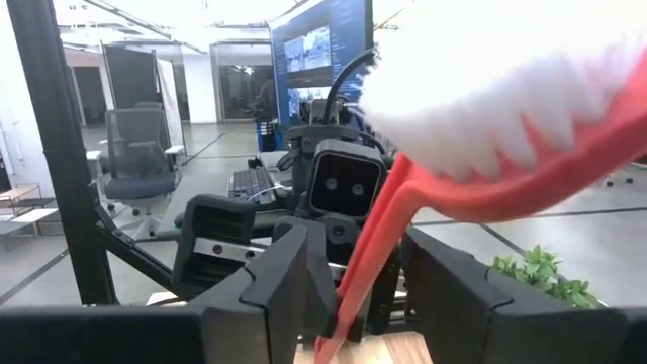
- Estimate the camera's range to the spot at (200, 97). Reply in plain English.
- Estimated at 4697mm.
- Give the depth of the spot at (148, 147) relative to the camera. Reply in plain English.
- Roughly 2875mm.
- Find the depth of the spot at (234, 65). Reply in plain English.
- Roughly 4632mm.
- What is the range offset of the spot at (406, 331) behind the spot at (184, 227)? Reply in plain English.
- The spot at (406, 331) sits 366mm further back.
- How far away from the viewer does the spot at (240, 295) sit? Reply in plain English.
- Depth: 62mm.
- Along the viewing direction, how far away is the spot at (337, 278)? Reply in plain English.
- About 203mm.
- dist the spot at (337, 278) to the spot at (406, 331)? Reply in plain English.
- Approximately 459mm.
